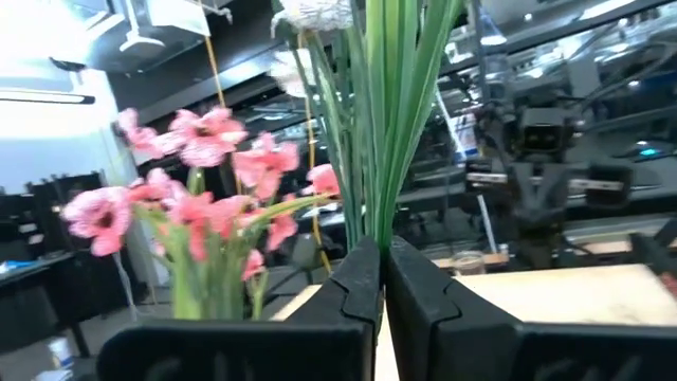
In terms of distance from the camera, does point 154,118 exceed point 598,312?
Yes.
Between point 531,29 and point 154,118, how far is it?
13.3 ft.
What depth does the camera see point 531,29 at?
9.0 ft.
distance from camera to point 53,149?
11.9 ft.
